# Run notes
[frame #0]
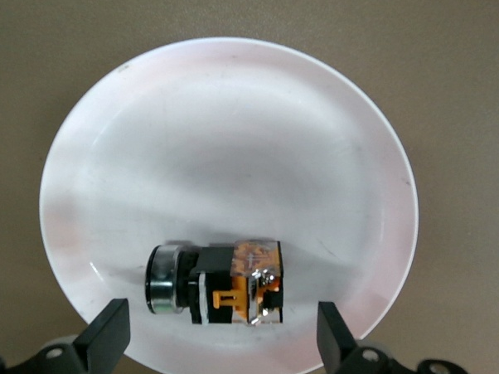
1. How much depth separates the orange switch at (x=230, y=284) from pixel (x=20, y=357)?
about 2.3 inches
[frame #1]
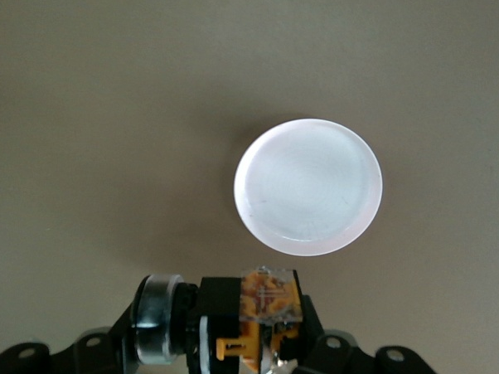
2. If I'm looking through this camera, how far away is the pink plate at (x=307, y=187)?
about 16.6 inches
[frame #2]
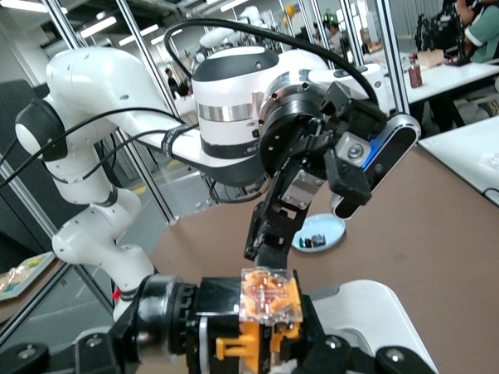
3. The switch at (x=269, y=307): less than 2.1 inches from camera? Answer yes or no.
no
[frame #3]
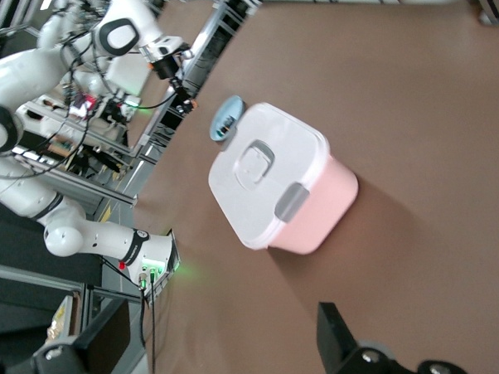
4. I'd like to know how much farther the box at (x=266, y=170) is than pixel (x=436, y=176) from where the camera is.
about 3.9 inches
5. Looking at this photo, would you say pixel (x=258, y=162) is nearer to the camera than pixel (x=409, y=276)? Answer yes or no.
no
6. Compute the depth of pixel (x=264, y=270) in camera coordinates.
about 28.7 inches
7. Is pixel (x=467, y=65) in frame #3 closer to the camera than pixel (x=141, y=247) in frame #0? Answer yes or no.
no
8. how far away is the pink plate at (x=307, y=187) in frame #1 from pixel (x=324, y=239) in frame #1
about 3.1 inches
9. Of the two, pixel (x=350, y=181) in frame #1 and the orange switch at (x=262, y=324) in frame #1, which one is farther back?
pixel (x=350, y=181) in frame #1
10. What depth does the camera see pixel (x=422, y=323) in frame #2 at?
about 25.3 inches
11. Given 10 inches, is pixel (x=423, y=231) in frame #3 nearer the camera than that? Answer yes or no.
no
